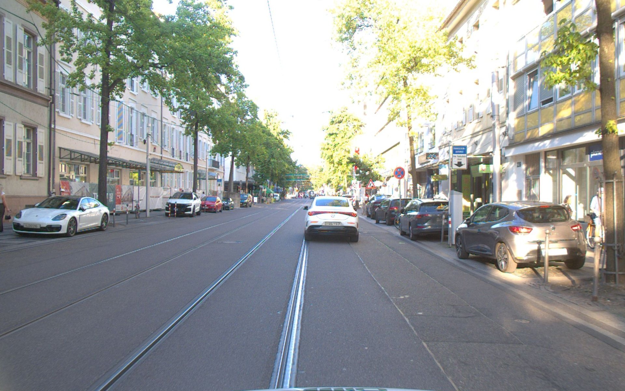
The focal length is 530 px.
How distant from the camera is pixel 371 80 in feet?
77.2

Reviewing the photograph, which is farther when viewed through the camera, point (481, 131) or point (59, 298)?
point (481, 131)

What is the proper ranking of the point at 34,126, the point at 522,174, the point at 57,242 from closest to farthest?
the point at 57,242 → the point at 522,174 → the point at 34,126

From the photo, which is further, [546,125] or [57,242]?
[546,125]

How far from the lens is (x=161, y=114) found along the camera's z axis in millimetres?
49082

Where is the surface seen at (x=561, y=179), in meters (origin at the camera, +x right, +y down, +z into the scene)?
(9.34, -0.46, 20.15)

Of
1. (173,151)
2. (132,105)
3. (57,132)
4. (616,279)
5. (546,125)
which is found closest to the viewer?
(616,279)

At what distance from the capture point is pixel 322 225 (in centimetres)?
1648

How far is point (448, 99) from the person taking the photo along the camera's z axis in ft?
113

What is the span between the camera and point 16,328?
20.2 ft

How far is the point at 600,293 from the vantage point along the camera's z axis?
8469mm

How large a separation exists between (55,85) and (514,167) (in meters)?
24.1

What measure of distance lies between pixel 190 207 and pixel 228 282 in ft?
95.3

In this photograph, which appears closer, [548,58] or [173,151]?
[548,58]

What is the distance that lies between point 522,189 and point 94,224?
58.6ft

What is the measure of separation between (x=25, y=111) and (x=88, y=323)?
76.4 feet

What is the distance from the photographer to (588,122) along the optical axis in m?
16.9

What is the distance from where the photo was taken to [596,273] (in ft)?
29.0

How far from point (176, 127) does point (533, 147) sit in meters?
41.2

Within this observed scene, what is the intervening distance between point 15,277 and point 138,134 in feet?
113

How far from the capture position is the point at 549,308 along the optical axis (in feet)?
24.8

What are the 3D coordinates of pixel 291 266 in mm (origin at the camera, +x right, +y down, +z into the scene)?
(-563, 1515, 11308)

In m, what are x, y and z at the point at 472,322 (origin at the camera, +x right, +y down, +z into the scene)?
(1.94, 1.56, 6.61)
